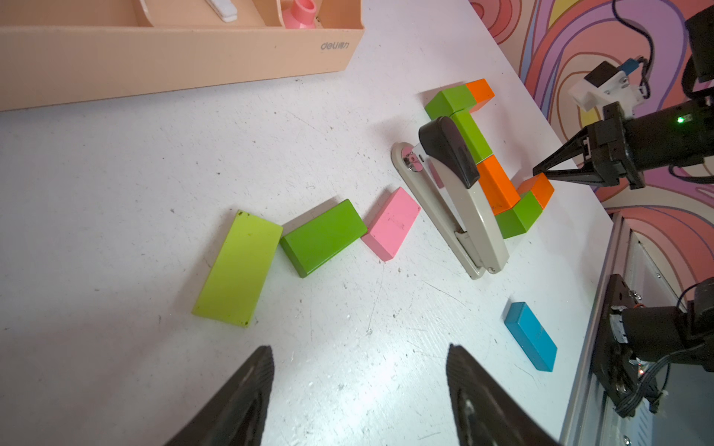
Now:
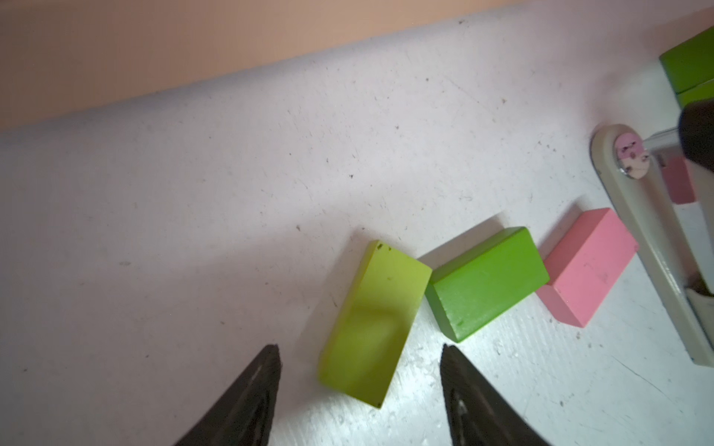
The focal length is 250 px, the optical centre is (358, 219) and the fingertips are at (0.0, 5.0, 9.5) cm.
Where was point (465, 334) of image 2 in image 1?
[312, 270]
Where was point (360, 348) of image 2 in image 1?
[227, 285]
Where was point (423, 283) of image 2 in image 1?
[276, 236]
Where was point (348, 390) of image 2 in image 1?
[217, 318]
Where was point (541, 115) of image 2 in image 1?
[357, 137]
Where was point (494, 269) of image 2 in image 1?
[328, 224]
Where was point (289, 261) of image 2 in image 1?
[165, 235]
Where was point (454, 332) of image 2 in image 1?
[304, 270]
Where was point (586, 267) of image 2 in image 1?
[389, 221]
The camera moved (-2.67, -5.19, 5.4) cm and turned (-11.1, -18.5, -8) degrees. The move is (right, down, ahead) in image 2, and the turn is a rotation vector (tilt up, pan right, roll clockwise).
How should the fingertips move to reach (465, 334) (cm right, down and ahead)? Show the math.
Match in image 1: (312, 270)
Lens distortion: small
With the camera's turn undone = (312, 270) rotated by (11.1, 18.5, 8) degrees = (390, 219)
Shift in y = 219 − 334 = -115 px
Pixels from centre = 219 − 219 = 0 px
Depth = (focal length × move down − pixels from centre × move ahead) ÷ shift = (250 × (-5.19) − 0 × 5.4) ÷ (-115) = (-1297.5 − 0) ÷ (-115) = -1297.5 ÷ (-115) = 11.3 cm
Right of the camera ≈ 4.9 cm
Down from the camera ≈ 4.9 cm
Offset = (right, down, depth) − fingertips = (4.9, 4.9, 11.3) − (0.0, 5.0, 9.5) = (4.9, -0.1, 1.8) cm
Is that point where the fingertips would close? no
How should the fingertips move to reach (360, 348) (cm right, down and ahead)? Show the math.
Match in image 1: (227, 285)
Lens distortion: small
With the camera's turn undone = (227, 285) rotated by (11.1, 18.5, 8) degrees = (316, 220)
Shift in y = 220 − 348 = -128 px
Pixels from centre = 220 − 219 = 1 px
Depth = (focal length × move down − pixels from centre × move ahead) ÷ shift = (250 × (-5.19) − 1 × 5.4) ÷ (-128) = (-1297.5 − 5.4) ÷ (-128) = -1302.9 ÷ (-128) = 10.2 cm
Right of the camera ≈ 0.1 cm
Down from the camera ≈ 4.9 cm
Offset = (right, down, depth) − fingertips = (0.1, 4.9, 10.2) − (0.0, 5.0, 9.5) = (0.1, -0.1, 0.7) cm
Is that point where the fingertips would close? maybe
